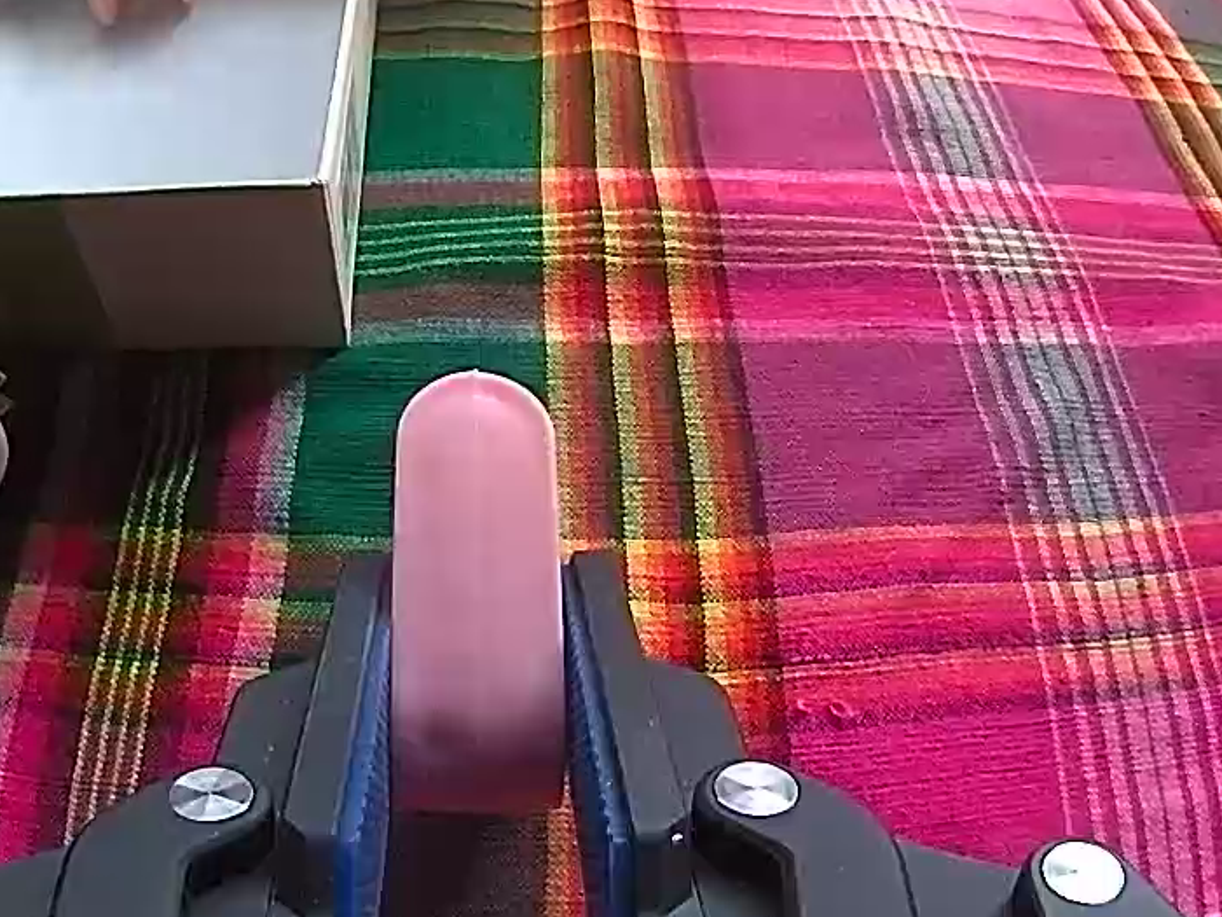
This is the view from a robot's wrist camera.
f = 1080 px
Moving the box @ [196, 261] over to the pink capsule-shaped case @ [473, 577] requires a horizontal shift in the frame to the right.
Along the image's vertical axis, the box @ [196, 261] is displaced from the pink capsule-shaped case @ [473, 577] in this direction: up.
